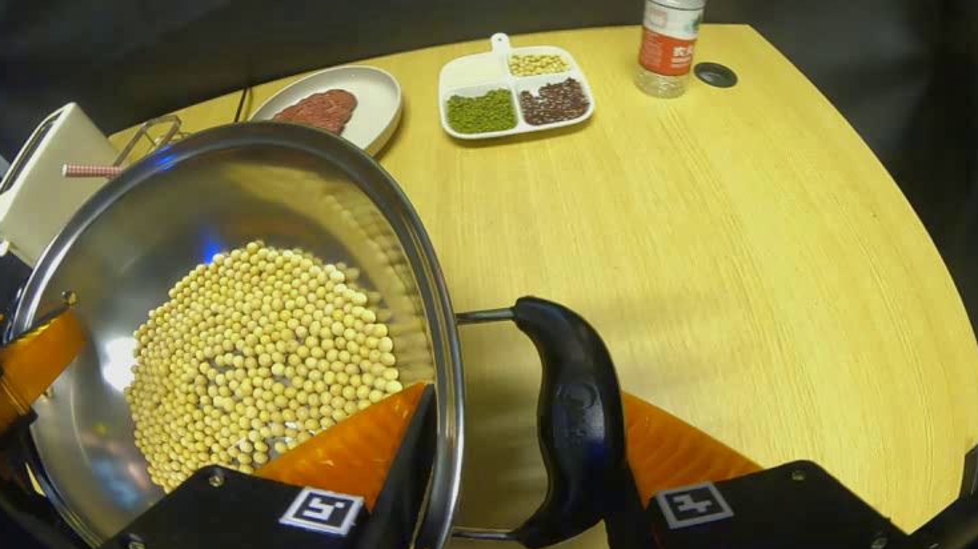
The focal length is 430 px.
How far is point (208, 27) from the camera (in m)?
0.425
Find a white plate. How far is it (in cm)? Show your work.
Pixel: (476, 73)
Opposite edges: (438, 95), (583, 71)
Size in pixels = √((583 − 438)² + (95 − 71)²) = 147 px
Real size ≈ 15.9 cm
Depth = focal length × real size ÷ size in pixels = 430 × 15.9 ÷ 147 = 46.5 cm
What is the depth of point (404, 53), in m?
0.535
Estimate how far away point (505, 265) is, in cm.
31.3
